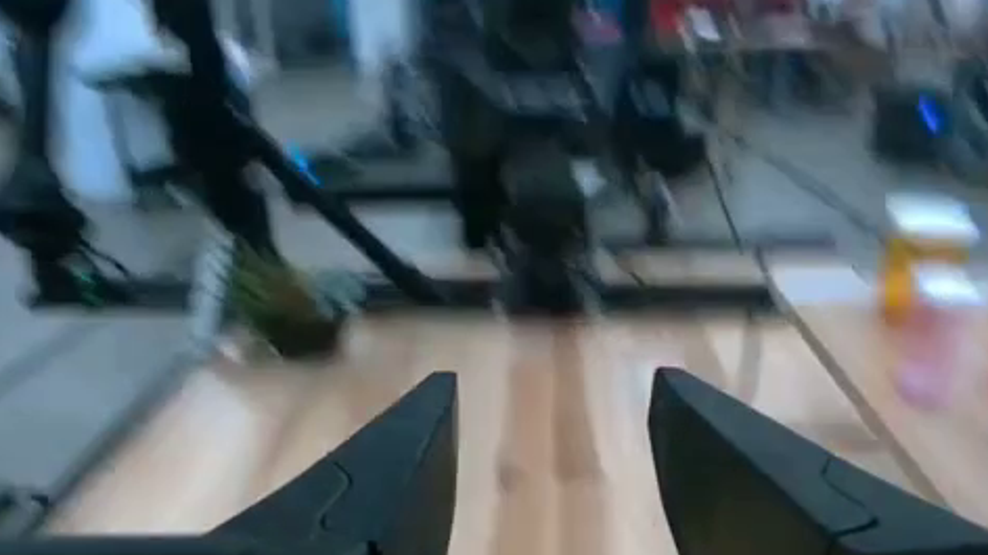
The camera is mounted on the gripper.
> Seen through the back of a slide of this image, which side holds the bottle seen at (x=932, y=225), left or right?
left
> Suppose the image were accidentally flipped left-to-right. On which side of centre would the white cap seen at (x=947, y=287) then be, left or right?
left
